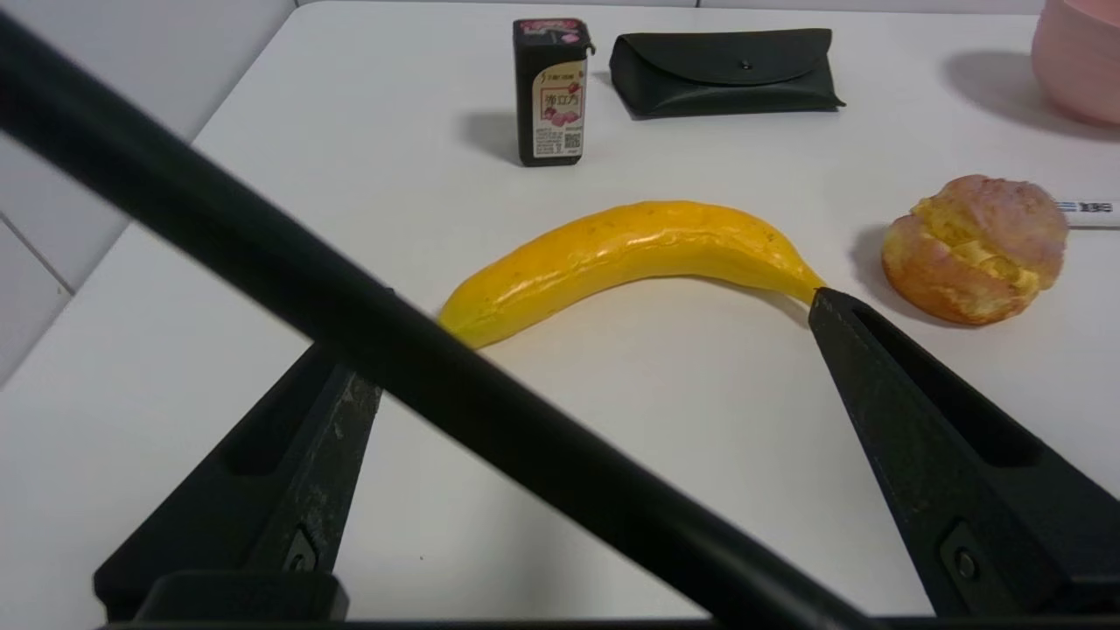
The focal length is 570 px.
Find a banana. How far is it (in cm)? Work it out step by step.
Location: (631, 255)
Endpoints: (455, 290), (791, 244)
Apparent span = sqrt((791 - 455)^2 + (290 - 244)^2) = 339 px
Real span: about 16.9 cm
Distance from the camera = focal length * real span / apparent span = 570 * 16.9 / 339 = 28.4 cm
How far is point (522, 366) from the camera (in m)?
0.265
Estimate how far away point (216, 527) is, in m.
0.066
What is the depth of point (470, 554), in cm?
20.8
